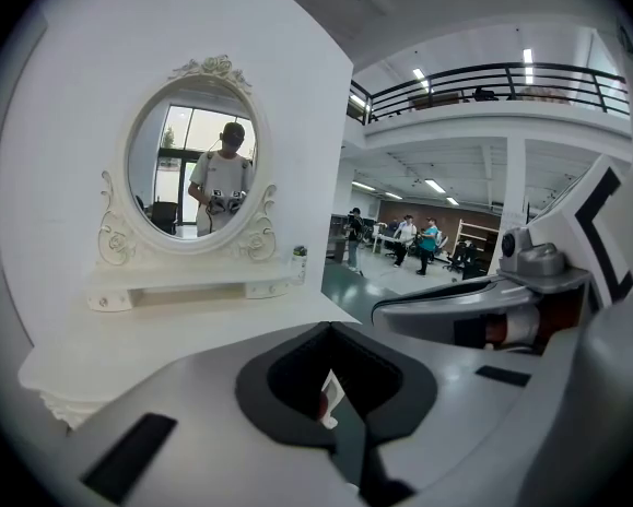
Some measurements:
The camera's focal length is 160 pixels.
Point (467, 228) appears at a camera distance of 4.34 m.
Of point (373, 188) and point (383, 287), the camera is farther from point (373, 188).
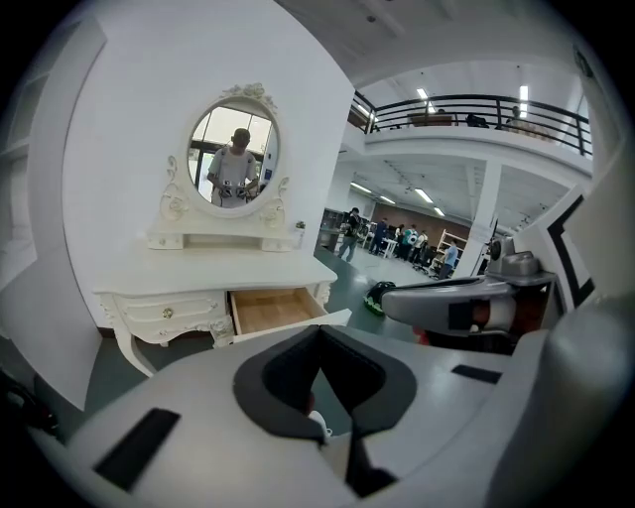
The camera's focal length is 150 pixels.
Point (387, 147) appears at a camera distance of 2.46 m.
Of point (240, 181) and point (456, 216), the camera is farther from point (456, 216).
